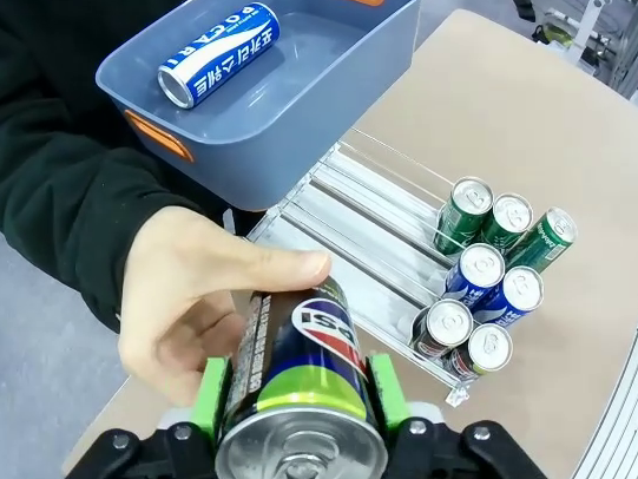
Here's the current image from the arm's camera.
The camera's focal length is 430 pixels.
Prompt: Would you say the dark Pepsi can at (317, 342) or the blue can at (217, 53) is farther from the camera?
Response: the blue can

Prompt: need distance the dark Pepsi can at (317, 342) to the blue bin at (394, 53)
Response: 32.4 cm

Prompt: Is the blue bin at (394, 53) in excess of 75 cm from the lens?
Response: no

Prompt: Which is farther from the spot the photo was taken from, the surface at (173, 40) or the surface at (34, 393)?
Response: the surface at (34, 393)

Prompt: Tell me the distance from the viewpoint to the surface at (68, 346).
Response: 143.1 cm

Prompt: Between the blue can at (217, 53) and the surface at (68, 346), how far is it?
Response: 150.3 cm

Prompt: Does the gap between the lens and the surface at (514, 90) exceed 40 cm?
Response: yes

